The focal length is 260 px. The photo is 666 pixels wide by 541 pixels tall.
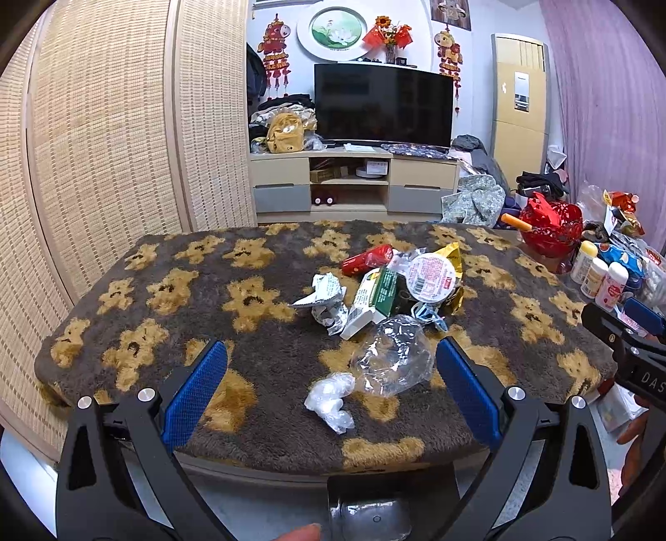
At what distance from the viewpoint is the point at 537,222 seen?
0.53 m

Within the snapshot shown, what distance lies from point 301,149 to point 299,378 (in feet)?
5.02

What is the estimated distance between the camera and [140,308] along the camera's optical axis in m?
0.35

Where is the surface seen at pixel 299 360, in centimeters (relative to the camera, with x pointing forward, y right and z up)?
(29.0, -4.0, -11.0)

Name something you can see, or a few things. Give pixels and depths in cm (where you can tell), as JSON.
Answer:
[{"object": "red tube", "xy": [366, 258], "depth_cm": 40.4}, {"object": "round foil-lidded cup", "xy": [429, 276], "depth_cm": 33.7}, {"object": "clear crumpled wrapper", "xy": [389, 356]}, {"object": "teddy-bear blanket", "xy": [158, 291], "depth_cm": 39.9}, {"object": "little white plastic wad", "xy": [331, 400], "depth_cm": 21.9}, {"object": "green-and-white carton", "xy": [371, 297], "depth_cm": 32.9}]

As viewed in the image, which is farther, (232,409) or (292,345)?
(292,345)

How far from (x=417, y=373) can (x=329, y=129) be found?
1843 mm

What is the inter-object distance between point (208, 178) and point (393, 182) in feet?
3.74

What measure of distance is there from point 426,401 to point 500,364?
0.12 metres

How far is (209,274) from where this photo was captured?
1.475 feet

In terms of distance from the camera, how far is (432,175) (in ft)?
4.99

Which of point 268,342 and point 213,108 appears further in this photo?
point 213,108

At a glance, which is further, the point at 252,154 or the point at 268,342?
the point at 252,154

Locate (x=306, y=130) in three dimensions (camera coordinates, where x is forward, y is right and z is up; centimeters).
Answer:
(159.5, -18.4, 95.5)

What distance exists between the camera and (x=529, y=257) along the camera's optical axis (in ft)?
1.62

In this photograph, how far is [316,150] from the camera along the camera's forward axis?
1.53 meters

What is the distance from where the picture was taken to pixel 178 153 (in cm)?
62.6

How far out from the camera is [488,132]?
5.445ft
